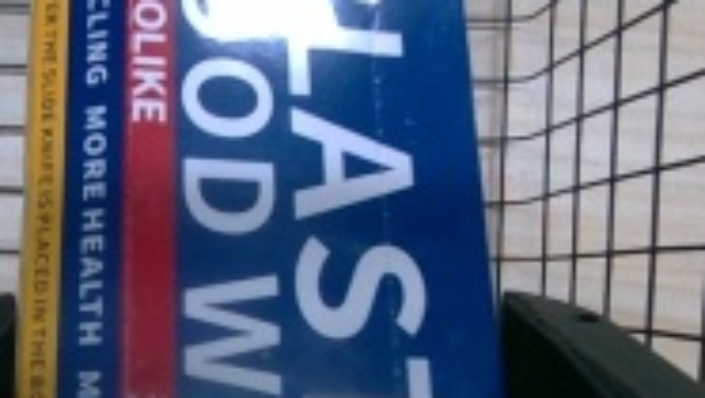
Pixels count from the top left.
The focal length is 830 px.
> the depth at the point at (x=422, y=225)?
8.1 centimetres
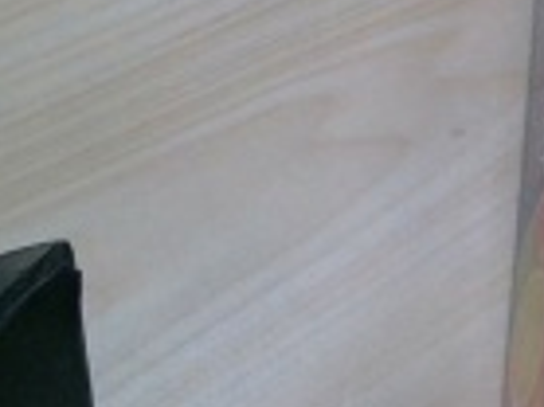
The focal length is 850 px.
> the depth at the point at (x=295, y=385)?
19.3 centimetres
